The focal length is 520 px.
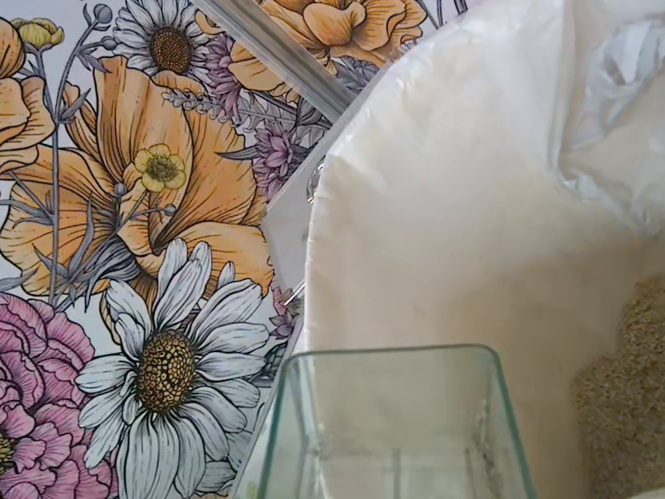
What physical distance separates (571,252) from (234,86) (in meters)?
0.541

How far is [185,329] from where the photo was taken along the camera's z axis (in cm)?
74.1

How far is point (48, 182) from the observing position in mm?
632

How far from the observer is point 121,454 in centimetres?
70.8

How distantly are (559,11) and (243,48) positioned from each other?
22.65 inches

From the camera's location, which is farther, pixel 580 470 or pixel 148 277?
pixel 148 277

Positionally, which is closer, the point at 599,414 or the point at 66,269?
the point at 599,414

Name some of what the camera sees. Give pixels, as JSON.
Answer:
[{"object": "clear tray", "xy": [391, 444]}]

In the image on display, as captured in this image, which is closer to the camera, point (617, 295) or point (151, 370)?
point (617, 295)

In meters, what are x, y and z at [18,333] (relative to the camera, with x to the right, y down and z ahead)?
(-0.344, 0.086, 0.630)

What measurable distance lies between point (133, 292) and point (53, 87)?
9.48 inches

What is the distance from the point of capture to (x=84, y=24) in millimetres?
635

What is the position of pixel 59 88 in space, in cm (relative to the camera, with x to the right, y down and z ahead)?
(-30.3, -17.0, 62.8)

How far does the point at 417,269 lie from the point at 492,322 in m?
0.071

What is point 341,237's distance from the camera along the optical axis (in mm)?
306

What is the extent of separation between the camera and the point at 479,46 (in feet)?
0.895

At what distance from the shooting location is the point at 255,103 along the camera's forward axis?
766 mm

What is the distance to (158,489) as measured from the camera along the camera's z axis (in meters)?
0.739
